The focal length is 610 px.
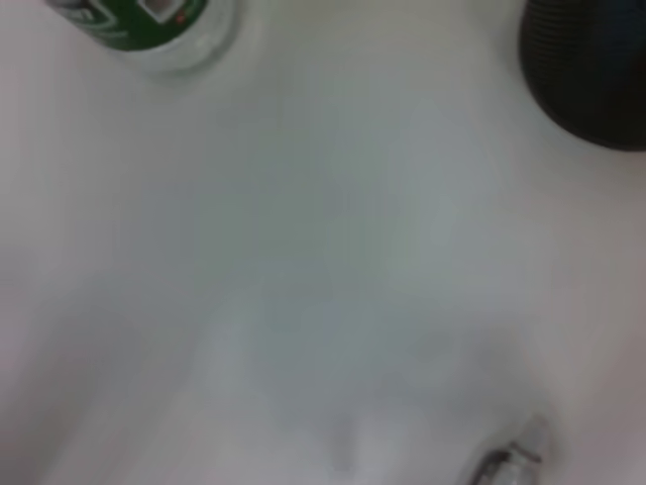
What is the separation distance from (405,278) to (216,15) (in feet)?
0.39

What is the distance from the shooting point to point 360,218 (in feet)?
0.74

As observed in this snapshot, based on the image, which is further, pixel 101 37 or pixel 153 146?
pixel 153 146

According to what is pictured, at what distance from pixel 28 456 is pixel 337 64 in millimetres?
193

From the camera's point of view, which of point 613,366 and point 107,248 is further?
point 107,248

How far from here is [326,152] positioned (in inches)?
9.12

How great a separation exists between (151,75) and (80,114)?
0.03 m

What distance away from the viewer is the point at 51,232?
9.77 inches

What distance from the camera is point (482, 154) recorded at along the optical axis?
0.727ft

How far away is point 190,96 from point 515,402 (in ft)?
0.55

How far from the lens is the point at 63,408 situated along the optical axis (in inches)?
9.39

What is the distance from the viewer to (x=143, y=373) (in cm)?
23.4

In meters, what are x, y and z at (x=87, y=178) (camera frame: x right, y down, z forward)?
(-0.098, -0.026, 0.248)

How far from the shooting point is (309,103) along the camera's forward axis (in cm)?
23.5

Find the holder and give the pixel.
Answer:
(595,81)

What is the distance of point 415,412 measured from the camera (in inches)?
8.46

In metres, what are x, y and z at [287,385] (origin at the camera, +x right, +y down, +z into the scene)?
(-0.016, 0.052, 0.224)

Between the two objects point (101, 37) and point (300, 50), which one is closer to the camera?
point (101, 37)
